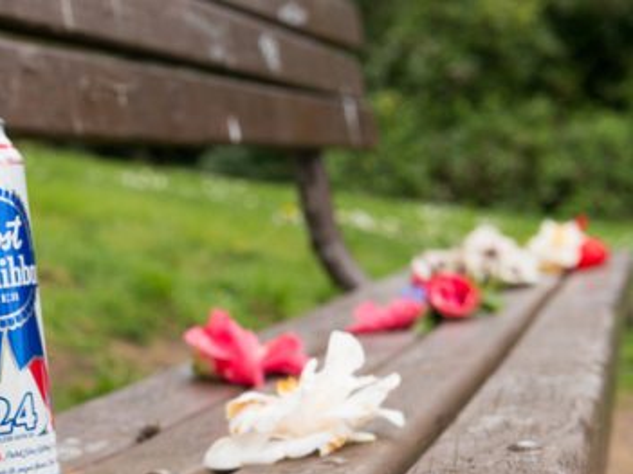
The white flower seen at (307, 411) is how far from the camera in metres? ~1.22 m
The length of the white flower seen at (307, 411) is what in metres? ~0.12 m
